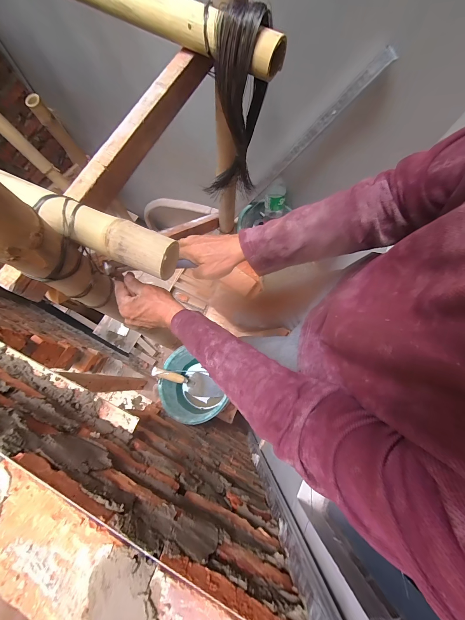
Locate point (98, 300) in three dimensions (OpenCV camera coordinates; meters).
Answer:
(-0.244, -0.018, 0.458)

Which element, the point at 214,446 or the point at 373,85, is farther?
the point at 214,446

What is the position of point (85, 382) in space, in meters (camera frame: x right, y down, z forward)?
(-0.480, 0.235, 0.827)

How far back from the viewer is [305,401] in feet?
0.910

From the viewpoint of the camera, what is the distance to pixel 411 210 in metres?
0.316

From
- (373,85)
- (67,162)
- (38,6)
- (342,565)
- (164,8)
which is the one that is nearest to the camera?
(342,565)

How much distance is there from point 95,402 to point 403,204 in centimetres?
65.6

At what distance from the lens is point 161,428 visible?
0.712 m

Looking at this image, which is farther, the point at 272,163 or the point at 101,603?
the point at 272,163

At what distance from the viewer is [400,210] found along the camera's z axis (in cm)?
33.0

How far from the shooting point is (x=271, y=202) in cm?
102.4

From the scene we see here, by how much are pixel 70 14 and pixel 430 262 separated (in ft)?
4.112

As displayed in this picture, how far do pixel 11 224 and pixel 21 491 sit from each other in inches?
11.69

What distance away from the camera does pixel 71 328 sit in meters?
1.632

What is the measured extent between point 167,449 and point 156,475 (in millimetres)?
153

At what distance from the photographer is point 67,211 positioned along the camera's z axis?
0.336m

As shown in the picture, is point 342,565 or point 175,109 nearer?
point 342,565

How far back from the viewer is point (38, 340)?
897mm

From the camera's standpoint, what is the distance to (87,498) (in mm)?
312

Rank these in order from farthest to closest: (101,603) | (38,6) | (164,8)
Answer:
(38,6), (164,8), (101,603)

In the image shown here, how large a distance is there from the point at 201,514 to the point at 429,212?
523mm

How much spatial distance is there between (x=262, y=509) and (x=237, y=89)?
83.5 cm

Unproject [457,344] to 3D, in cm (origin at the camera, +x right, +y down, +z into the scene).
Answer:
(15.9, 2.4, 18.5)
